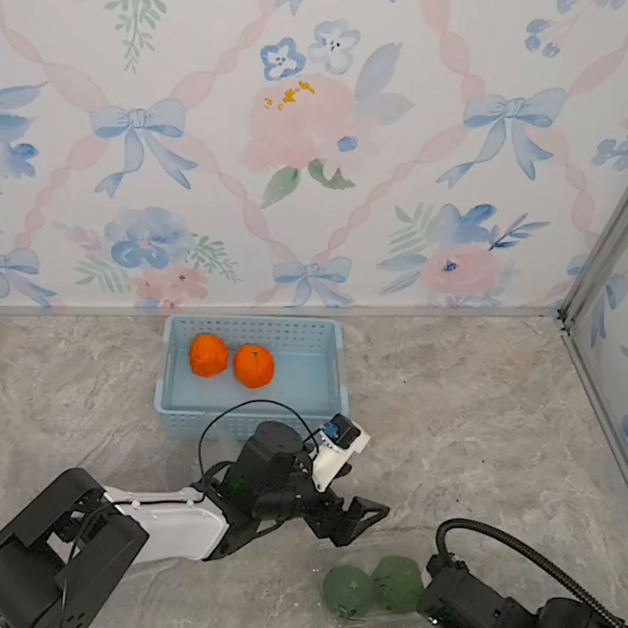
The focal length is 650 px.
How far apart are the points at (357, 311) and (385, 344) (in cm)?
10.9
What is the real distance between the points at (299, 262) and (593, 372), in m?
0.582
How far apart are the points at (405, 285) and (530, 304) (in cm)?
26.1
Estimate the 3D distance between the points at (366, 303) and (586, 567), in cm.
58.4
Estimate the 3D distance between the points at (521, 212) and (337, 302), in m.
0.350
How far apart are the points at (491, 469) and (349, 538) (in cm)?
34.3
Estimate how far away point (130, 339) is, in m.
1.191
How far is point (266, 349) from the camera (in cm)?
113.9
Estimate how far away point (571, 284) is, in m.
1.220
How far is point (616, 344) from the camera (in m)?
1.135
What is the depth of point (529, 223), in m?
1.120
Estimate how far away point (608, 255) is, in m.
1.129
